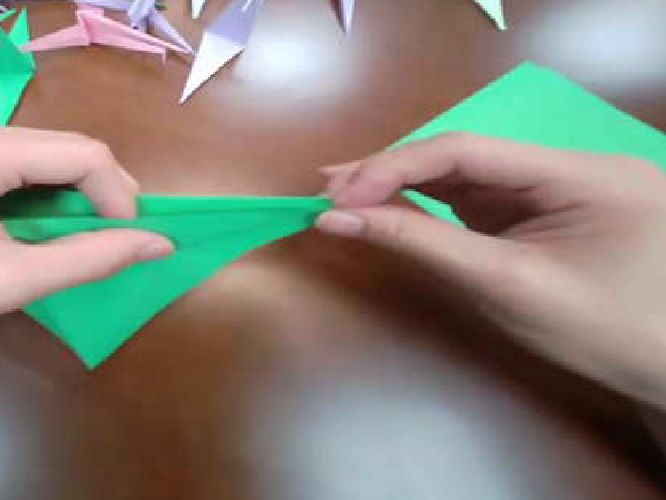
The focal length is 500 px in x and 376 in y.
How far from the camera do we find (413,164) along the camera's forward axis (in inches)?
7.30

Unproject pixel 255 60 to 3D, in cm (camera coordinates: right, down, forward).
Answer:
(-13.7, -56.6, 112.7)

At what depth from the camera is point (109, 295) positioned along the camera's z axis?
7.75 inches

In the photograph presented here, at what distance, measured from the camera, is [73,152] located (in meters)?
0.138

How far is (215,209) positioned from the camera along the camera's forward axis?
0.185 m

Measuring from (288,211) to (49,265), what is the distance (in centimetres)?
9.0

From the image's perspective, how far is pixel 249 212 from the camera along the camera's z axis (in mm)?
191

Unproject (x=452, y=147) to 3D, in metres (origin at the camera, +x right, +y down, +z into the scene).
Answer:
(0.038, -0.043, 0.182)

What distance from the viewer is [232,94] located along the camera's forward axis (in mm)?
1172

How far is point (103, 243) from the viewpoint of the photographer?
16.0 cm

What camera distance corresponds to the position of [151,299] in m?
0.205

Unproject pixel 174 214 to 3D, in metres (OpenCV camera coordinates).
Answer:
(-0.052, -0.013, 0.181)

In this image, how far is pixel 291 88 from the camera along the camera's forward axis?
48.31 inches
